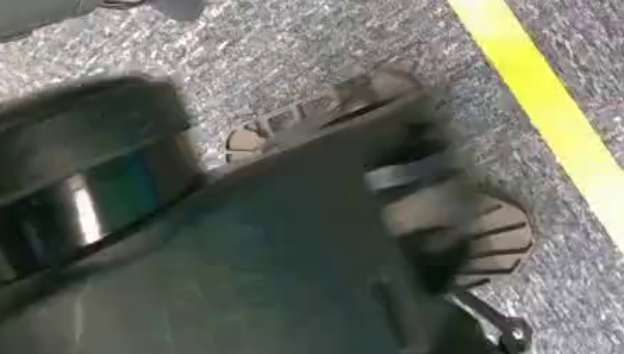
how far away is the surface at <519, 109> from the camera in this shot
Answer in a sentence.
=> It's 417 mm away.
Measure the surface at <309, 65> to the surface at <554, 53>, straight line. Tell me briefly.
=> Looks like 167 mm.
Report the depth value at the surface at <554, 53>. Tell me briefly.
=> Roughly 401 mm from the viewpoint.
